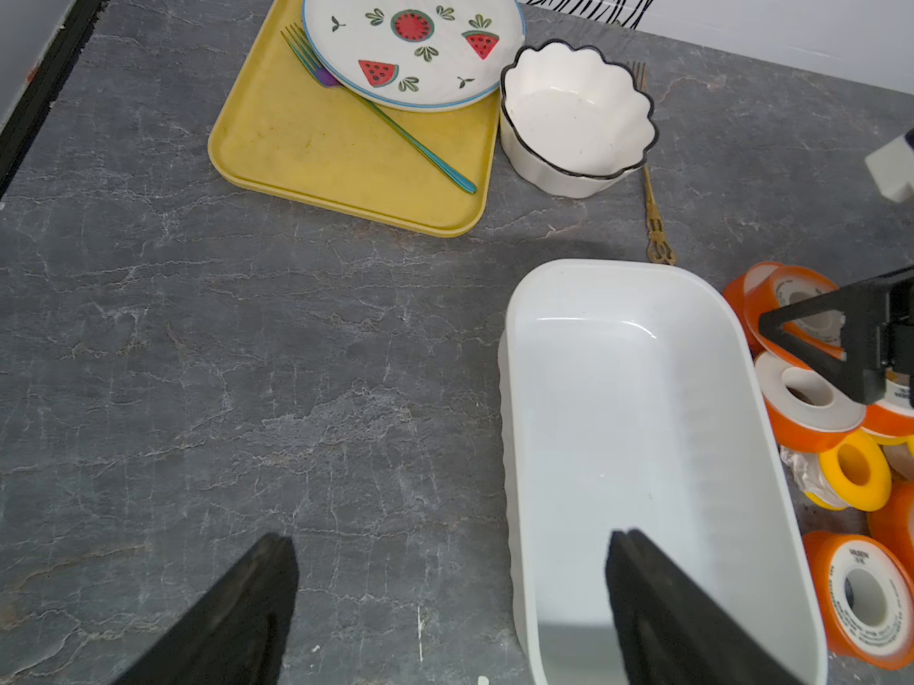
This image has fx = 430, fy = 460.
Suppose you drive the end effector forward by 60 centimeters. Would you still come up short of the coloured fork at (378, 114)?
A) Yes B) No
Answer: B) No
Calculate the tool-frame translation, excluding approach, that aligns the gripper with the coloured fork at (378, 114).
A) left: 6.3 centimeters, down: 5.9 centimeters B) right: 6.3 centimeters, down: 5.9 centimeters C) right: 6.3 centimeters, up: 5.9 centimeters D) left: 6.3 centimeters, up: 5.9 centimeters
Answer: D) left: 6.3 centimeters, up: 5.9 centimeters
